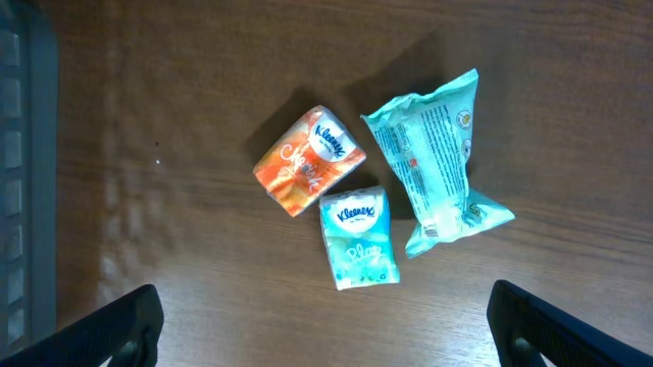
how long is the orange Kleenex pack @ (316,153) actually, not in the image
0.076 m
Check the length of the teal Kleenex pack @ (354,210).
0.076 m
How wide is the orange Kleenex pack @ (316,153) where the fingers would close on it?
0.053 m
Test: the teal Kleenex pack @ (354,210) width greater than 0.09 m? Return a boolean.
False
